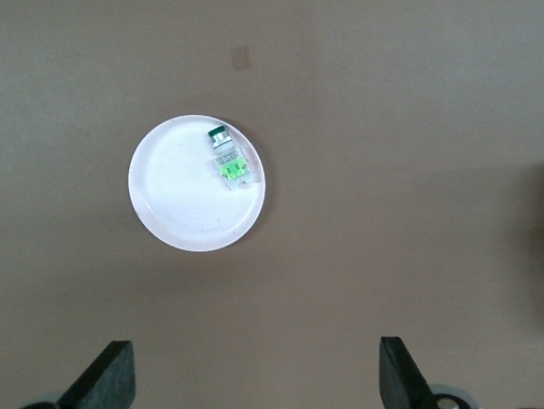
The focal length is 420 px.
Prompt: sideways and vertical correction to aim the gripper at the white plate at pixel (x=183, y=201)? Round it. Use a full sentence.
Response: To point right at the white plate at pixel (x=183, y=201), I need to shift 13 cm to the left and 1 cm up.

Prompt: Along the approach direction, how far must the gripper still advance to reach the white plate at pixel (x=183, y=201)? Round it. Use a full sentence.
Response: The along-axis distance from the fingertips to the white plate at pixel (x=183, y=201) works out to 42 cm.

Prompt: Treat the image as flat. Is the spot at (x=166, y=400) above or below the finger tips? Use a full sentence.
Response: In the image, the spot at (x=166, y=400) is below the finger tips.

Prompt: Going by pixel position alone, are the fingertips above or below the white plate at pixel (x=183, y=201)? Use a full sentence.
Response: In the photo, the fingertips are below the white plate at pixel (x=183, y=201).

